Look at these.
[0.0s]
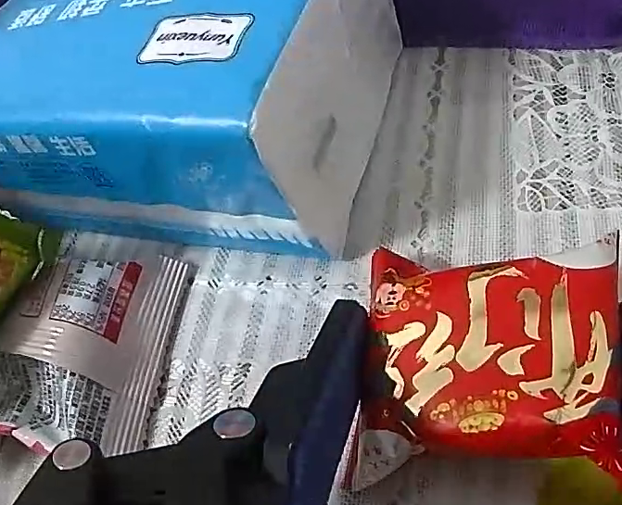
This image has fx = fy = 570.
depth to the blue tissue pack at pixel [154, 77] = 12.0 cm
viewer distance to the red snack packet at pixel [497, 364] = 9.7 cm
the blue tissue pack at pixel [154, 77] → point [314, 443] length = 8.3 cm
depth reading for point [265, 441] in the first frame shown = 8.3 cm
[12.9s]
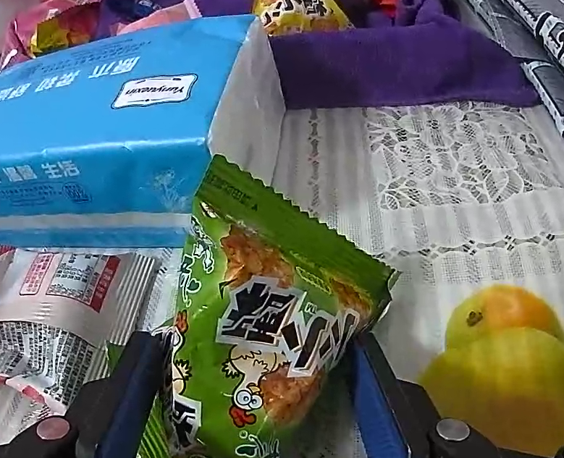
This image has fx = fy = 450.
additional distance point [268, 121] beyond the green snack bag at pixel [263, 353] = 8.3 cm
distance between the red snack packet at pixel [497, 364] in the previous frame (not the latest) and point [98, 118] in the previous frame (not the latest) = 9.9 cm
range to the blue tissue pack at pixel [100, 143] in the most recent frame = 12.7 cm
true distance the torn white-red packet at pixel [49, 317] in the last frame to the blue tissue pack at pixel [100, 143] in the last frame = 6.0 cm
